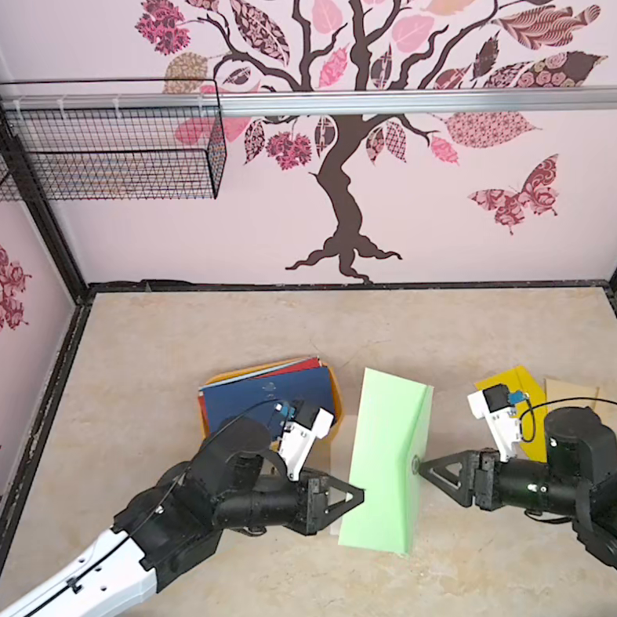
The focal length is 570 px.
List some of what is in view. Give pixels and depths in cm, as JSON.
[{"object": "black wire basket", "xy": [10, 160], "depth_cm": 100.0}]
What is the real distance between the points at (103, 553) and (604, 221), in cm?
110.7
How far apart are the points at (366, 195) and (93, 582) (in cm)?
85.7
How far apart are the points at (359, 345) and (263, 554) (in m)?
0.444
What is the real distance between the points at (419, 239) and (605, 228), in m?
0.381
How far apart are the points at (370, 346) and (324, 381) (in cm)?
16.5
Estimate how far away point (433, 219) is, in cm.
117.6
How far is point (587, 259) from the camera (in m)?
1.245
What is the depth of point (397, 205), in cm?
114.3
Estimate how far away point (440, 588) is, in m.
0.841
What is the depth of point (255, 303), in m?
1.218
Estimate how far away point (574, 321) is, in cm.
119.2
